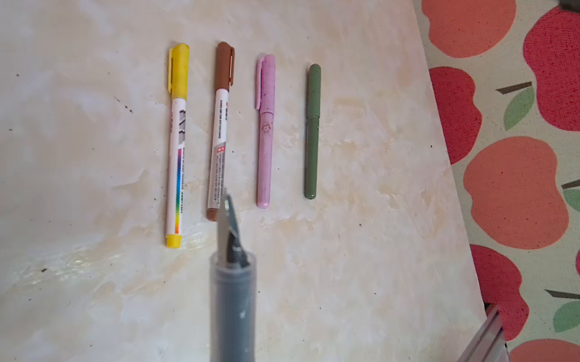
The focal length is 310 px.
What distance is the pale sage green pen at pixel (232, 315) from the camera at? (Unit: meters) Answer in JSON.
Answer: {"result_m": 0.063}
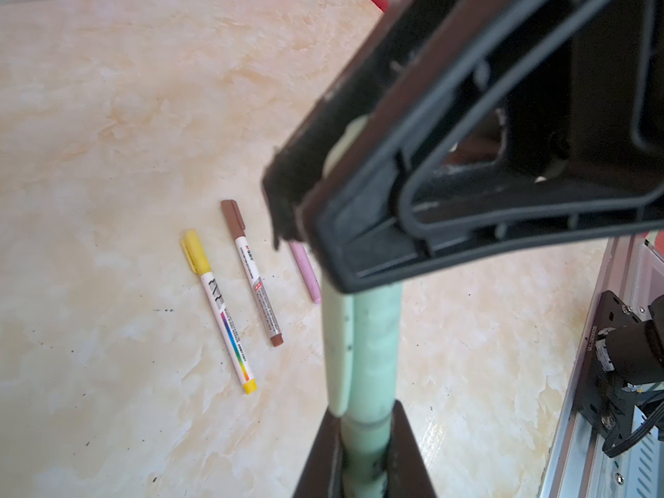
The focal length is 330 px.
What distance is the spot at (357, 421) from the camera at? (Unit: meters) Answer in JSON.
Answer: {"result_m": 0.071}
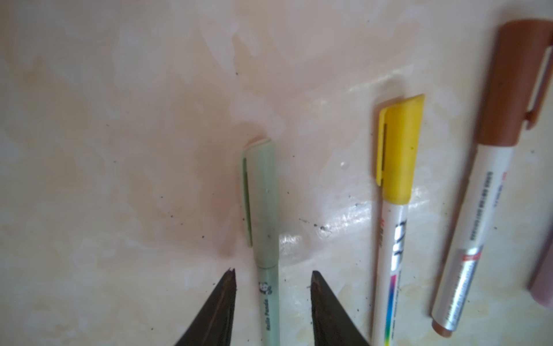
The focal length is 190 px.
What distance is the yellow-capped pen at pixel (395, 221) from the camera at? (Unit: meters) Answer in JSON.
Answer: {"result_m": 0.089}
